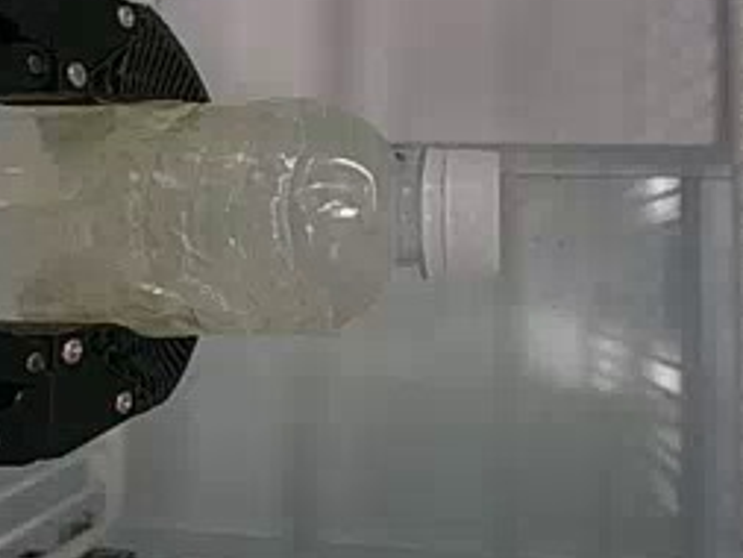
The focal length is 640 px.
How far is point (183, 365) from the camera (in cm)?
16.5
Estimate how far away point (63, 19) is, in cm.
12.9
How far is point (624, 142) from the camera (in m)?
0.284
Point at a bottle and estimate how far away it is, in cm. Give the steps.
Position in the image: (171, 218)
Opposite edges: (186, 103), (191, 332)
Span in pixels = sqrt((191 - 186)^2 + (332 - 103)^2) = 229 px
Real span ≈ 5.4 cm
Depth = focal length * real span / span in pixels = 640 * 5.4 / 229 = 15.1 cm
